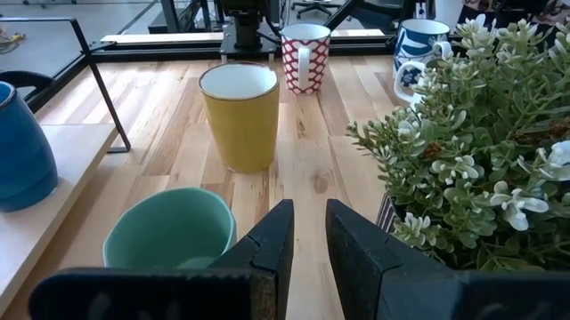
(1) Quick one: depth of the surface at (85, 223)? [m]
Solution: 0.325 m
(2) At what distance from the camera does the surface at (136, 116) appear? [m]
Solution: 0.492 m
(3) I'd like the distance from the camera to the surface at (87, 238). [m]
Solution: 0.310 m
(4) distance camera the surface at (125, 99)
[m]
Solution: 0.538 m
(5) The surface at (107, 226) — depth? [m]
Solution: 0.323 m
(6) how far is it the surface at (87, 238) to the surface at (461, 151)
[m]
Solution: 0.357 m
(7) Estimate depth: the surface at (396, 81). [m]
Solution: 0.516 m
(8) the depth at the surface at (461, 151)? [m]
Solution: 0.132 m
